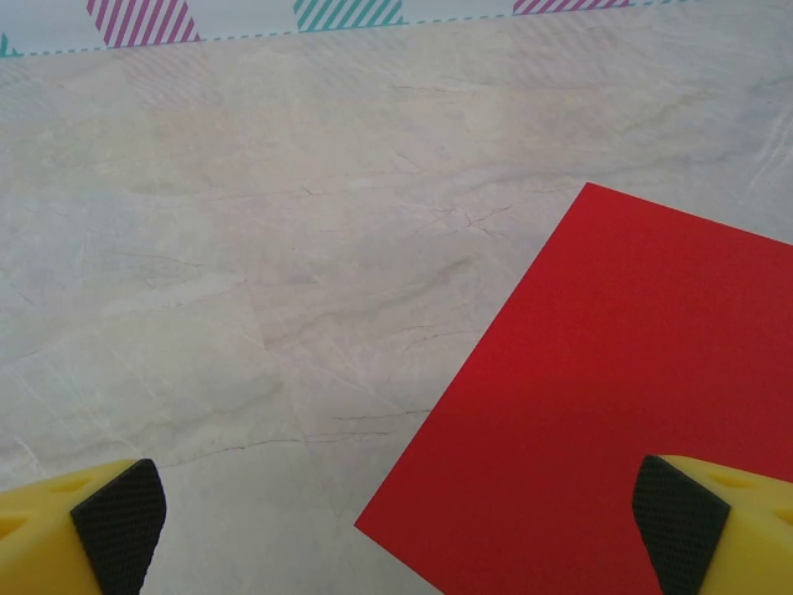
> left or right for the red paper sheet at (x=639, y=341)
Reply in plain English.
My answer: right.
> Would a 0.06 meters advance of the TCP along its approach vector fall short of the red paper sheet? (yes/no)
Yes
